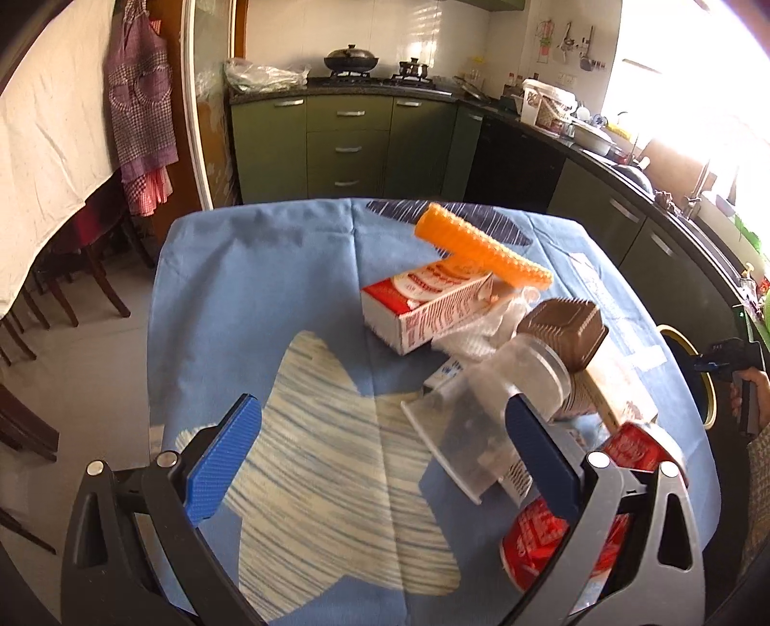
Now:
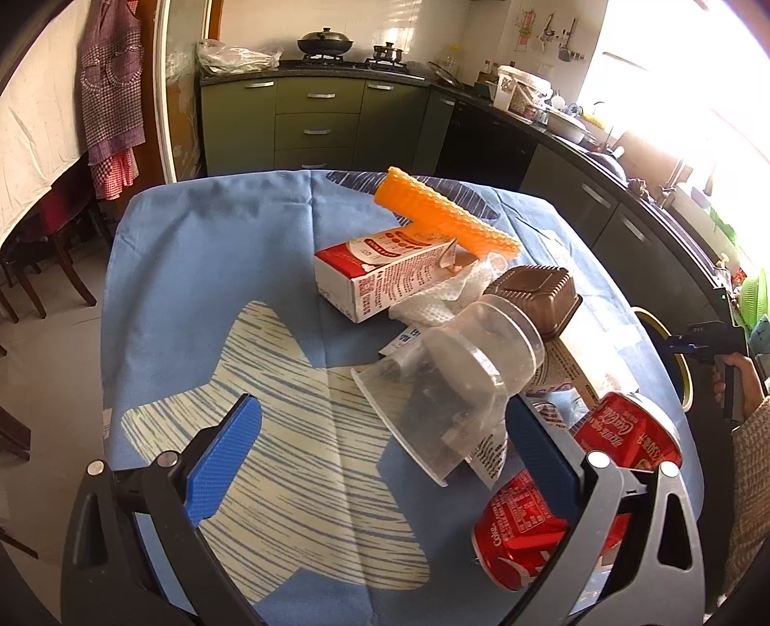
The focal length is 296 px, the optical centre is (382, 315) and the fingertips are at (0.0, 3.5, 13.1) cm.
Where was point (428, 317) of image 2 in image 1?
[468, 350]
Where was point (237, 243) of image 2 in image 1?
[282, 273]
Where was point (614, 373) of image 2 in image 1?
[635, 400]
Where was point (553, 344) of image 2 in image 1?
[580, 374]
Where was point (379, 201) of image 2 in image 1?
[420, 235]
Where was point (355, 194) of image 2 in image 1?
[395, 223]
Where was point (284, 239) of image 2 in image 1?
[329, 270]
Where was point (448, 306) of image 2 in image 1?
[486, 339]
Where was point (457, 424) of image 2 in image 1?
[492, 448]
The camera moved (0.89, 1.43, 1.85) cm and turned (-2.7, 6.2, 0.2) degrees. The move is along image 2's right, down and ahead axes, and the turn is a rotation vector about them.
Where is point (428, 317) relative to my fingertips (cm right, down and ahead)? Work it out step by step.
Match in image 1: (468, 350)
Lens distortion: too large to triangulate
Depth ≈ 19.7 cm
Right of the camera = (x − centre x) × depth / focal length = (428 − 382) × 19.7 / 296 = 3.1 cm
Down from the camera = (y − centre y) × depth / focal length = (317 − 315) × 19.7 / 296 = 0.1 cm
Offset = (right, down, depth) − fingertips = (3.1, 0.1, 19.7) − (0.0, 3.5, 13.1) = (3.1, -3.4, 6.6) cm
Between the fingers? no
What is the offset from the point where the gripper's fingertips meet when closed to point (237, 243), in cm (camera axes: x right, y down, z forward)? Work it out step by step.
Match in image 1: (282, 273)
Lens distortion: too large to triangulate
Depth ≈ 25.9 cm
Right of the camera ≈ -14.2 cm
Down from the camera ≈ -7.0 cm
Offset = (right, down, depth) − fingertips = (-14.2, -7.0, 25.9) − (0.0, 3.5, 13.1) = (-14.2, -10.5, 12.8) cm
Between the fingers? no
